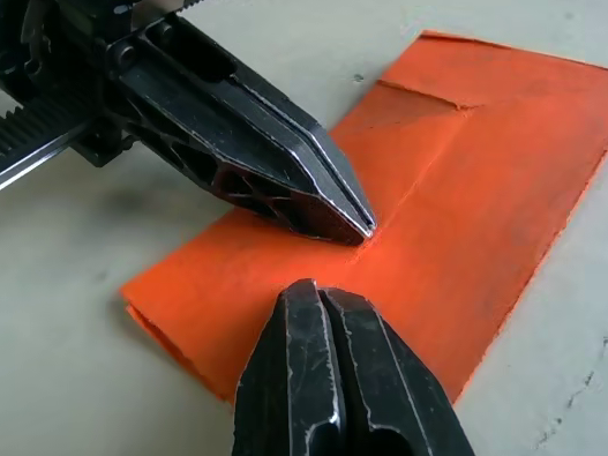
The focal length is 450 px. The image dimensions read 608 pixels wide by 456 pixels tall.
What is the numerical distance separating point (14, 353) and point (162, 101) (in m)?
0.071

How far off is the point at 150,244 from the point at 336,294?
0.203 ft

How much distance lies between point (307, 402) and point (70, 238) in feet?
0.323

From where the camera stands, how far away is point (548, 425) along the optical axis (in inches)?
3.36

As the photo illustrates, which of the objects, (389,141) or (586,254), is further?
(389,141)

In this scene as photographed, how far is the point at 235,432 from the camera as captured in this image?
0.062 meters

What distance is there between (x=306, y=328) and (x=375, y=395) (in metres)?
0.015

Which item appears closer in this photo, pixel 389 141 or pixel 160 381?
pixel 160 381

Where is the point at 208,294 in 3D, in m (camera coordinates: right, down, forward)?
(-0.023, 0.016, 0.105)

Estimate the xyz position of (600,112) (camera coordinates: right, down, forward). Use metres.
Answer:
(0.085, -0.033, 0.132)

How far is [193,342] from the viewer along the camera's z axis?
98mm

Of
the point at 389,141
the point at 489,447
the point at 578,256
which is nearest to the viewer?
the point at 489,447

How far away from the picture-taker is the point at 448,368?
0.093 metres

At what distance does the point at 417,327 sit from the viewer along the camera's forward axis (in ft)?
0.326

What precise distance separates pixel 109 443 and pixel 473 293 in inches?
3.39

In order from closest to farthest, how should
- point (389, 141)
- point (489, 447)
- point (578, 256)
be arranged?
point (489, 447) → point (578, 256) → point (389, 141)

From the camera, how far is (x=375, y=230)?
0.383 ft

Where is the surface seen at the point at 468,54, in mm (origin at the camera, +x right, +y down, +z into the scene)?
(55, -58, 154)

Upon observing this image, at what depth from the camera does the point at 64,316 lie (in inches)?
4.39

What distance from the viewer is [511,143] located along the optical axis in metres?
0.129

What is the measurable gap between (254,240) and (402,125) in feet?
0.190

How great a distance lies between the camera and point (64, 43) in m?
0.108

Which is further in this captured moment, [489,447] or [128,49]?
[128,49]
